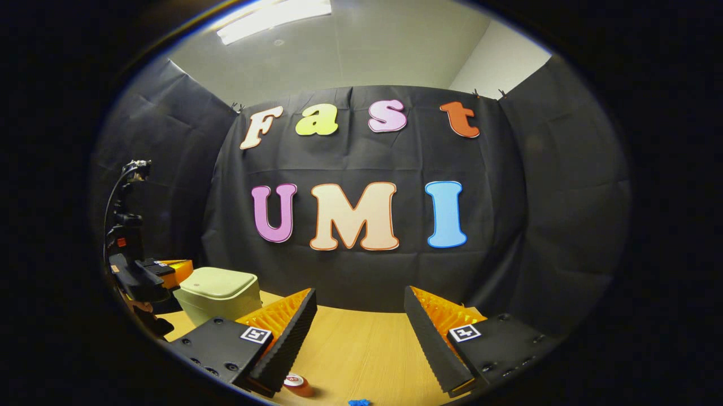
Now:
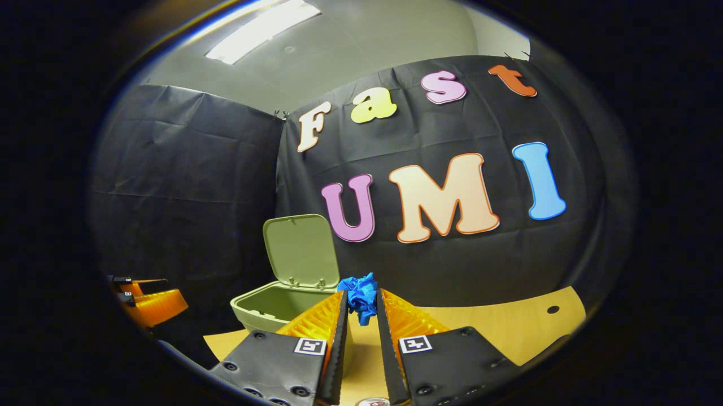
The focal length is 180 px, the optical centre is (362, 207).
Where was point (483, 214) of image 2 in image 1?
[385, 235]
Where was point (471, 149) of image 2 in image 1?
[388, 179]
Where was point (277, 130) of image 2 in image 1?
[228, 122]
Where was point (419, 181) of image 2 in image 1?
[336, 199]
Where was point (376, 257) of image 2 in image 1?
[290, 259]
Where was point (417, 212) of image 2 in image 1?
[329, 225]
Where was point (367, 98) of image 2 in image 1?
[316, 112]
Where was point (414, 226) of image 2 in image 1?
[325, 237]
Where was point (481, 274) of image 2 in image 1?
[379, 285]
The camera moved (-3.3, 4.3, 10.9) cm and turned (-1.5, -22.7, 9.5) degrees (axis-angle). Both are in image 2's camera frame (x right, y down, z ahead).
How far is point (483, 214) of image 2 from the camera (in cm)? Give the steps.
Match in image 1: (385, 235)
Lens distortion: too large to triangulate
Estimated depth ≈ 52.0 cm
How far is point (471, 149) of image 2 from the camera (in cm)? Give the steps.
Match in image 1: (388, 179)
Lens distortion: too large to triangulate
Estimated depth ≈ 54.7 cm
